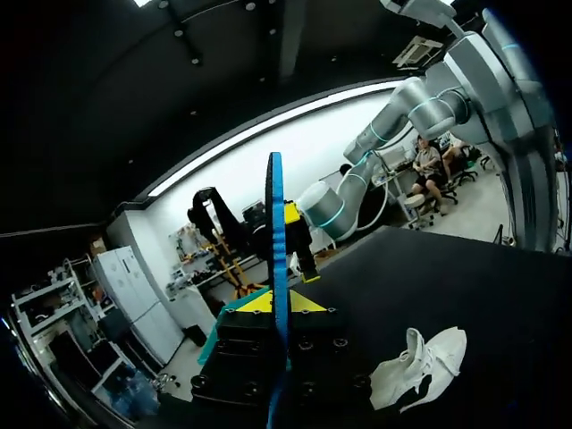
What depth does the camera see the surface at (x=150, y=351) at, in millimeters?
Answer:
1713 millimeters
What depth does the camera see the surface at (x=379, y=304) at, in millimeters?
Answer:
481 millimeters
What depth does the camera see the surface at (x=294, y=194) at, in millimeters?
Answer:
3213 millimeters
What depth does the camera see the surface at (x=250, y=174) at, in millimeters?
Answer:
3195 millimeters
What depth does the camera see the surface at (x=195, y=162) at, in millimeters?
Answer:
2783 millimeters
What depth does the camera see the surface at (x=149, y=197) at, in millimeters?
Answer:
3036 millimeters
